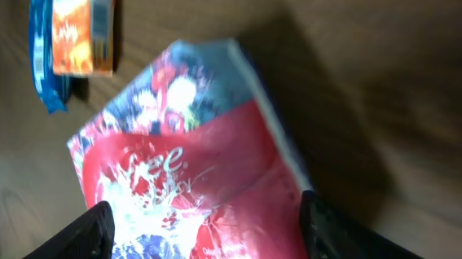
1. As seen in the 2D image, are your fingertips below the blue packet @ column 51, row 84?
Yes.
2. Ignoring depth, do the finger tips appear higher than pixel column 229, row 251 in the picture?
Yes.
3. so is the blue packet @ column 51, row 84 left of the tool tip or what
yes
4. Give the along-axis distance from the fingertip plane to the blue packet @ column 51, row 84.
About 14.9 centimetres along the axis.
